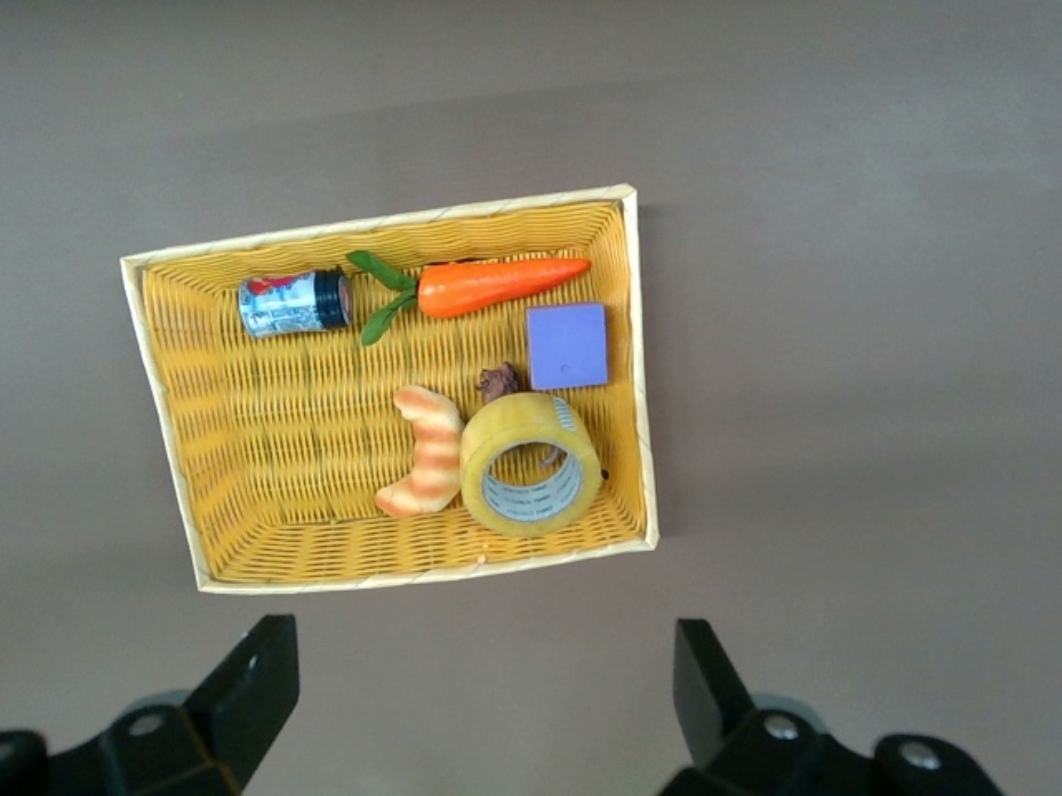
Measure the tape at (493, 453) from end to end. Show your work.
Real size ≈ 12.1 cm
Edge pixels: (502, 395), (548, 532)
Size in the image = √((548 - 502)² + (532 - 395)²) = 145 px
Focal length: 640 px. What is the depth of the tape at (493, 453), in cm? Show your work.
Distance = focal length · real size / size in the image = 640 · 12.1 / 145 = 53.4 cm
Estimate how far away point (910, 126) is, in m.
0.526
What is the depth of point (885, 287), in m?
0.550
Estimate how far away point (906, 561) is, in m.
0.594
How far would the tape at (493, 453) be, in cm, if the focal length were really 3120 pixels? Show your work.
Distance = focal length · real size / size in the image = 3120 · 12.1 / 145 = 260.4 cm
